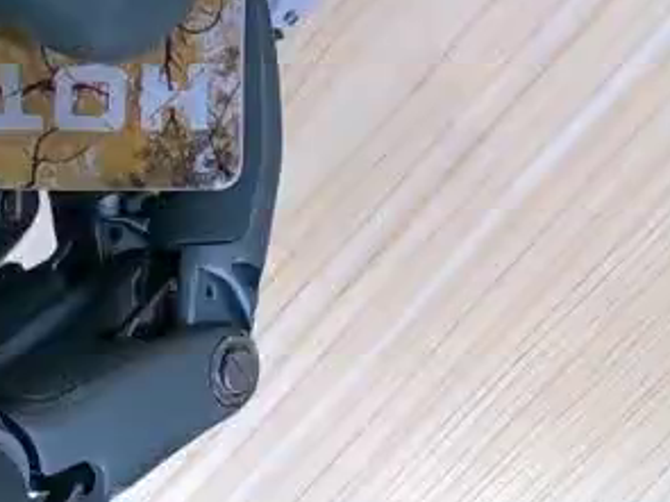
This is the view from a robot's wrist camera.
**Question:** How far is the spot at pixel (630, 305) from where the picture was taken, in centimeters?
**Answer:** 25.4 centimeters

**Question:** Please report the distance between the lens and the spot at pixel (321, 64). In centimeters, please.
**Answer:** 19.2 centimeters

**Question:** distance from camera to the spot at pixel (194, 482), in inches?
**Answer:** 9.1 inches

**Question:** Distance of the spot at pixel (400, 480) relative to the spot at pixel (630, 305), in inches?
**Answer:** 2.8 inches

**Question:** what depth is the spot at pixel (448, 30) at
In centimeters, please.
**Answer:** 19.8 centimeters

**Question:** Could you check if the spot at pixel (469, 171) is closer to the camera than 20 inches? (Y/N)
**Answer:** Y

